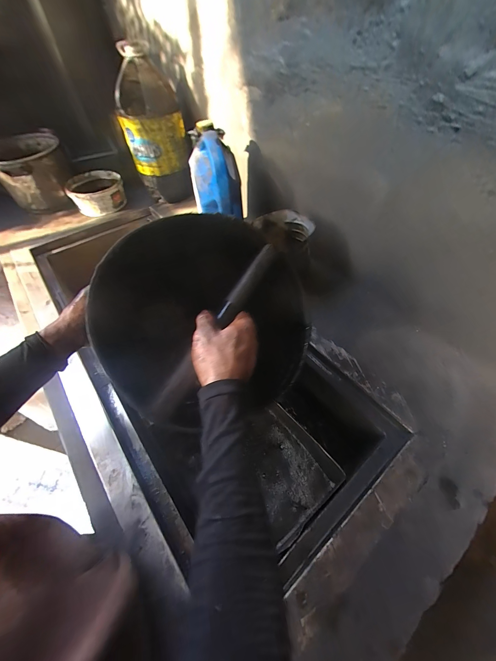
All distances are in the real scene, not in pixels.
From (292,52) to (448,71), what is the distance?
30.4cm

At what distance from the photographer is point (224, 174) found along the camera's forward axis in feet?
1.999

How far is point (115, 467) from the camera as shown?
0.452 m

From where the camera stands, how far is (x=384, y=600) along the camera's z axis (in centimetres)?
33.9

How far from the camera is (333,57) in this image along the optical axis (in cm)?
47.3

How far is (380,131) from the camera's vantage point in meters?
0.485

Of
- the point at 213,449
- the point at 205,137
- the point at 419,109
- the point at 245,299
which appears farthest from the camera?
the point at 205,137

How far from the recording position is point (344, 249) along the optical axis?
2.134ft

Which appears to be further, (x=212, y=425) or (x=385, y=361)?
(x=385, y=361)

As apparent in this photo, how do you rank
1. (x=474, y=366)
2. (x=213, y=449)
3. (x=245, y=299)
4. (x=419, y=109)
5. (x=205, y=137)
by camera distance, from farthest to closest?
(x=205, y=137), (x=474, y=366), (x=419, y=109), (x=245, y=299), (x=213, y=449)

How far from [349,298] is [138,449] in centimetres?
59.5

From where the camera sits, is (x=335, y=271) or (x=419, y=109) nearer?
(x=419, y=109)

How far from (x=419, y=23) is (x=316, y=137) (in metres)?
0.238

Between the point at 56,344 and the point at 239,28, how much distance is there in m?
0.831

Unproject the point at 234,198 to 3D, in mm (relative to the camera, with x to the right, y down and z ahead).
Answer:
(-38, -367, 709)

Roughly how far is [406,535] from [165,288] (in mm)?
611

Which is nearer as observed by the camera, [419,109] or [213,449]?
[213,449]

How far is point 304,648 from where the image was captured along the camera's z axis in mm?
323

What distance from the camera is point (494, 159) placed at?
38.5 cm

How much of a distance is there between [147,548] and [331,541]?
0.278 meters

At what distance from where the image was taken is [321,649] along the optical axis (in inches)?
12.54

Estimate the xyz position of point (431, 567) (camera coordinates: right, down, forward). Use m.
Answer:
(0.260, 0.337, 0.364)

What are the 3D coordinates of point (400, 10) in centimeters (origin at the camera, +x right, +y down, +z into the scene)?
(22.4, -47.0, 37.5)
